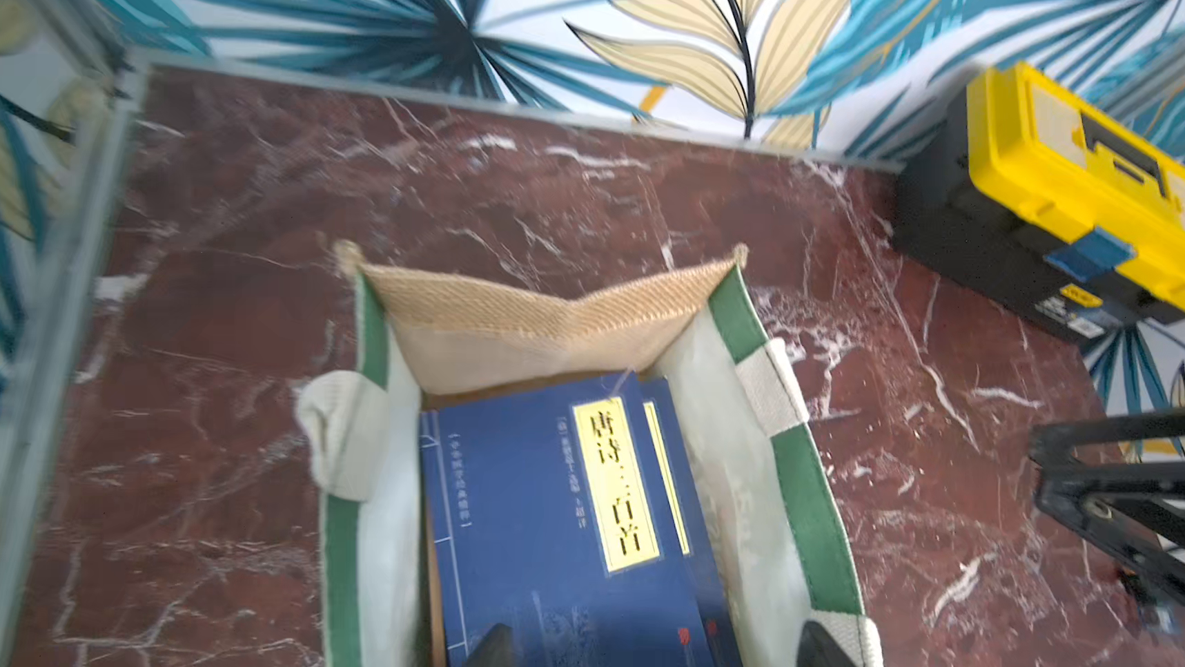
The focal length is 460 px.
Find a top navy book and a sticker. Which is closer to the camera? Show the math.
Top navy book: pixel (552, 596), depth: about 25.8 cm
Sticker: pixel (1076, 296), depth: about 60.7 cm
Comparison: 25.8 < 60.7
Answer: top navy book
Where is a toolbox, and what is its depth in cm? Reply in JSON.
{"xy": [1097, 181], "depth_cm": 49.7}
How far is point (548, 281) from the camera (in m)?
0.46
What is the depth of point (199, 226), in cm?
37.8
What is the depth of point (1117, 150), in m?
0.54
